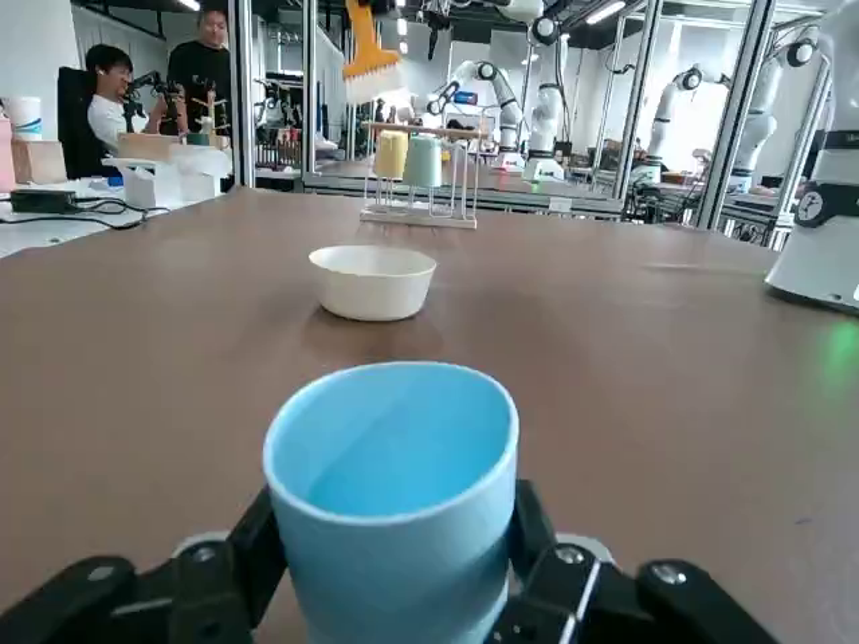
The forward distance from the fingertips along the gripper's axis to the light-blue cylindrical cup at <389, 459> is 2 centimeters.
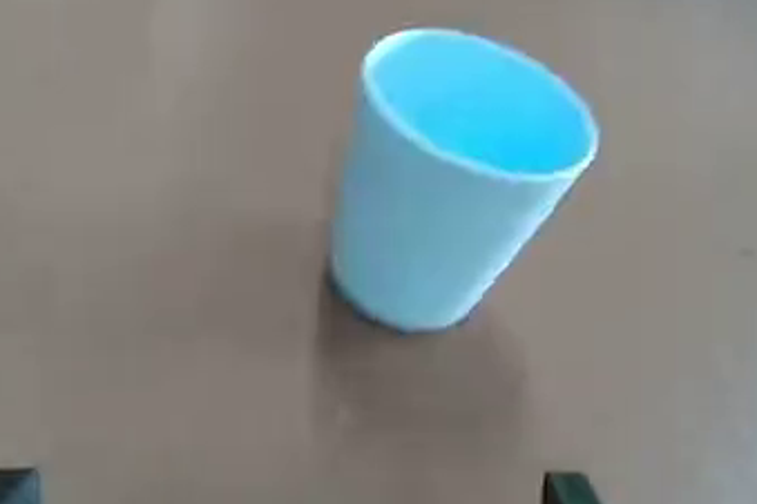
The forward distance from the fingertips along the gripper's axis to the light-blue cylindrical cup is 11 centimeters.
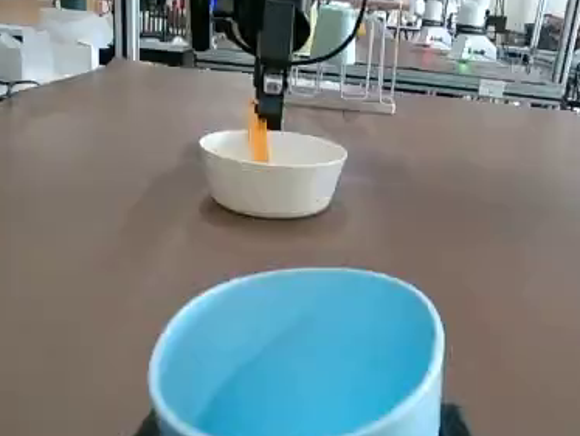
The forward distance from the fingertips along the gripper's axis to the light-blue cylindrical cup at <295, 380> is 2 centimeters.
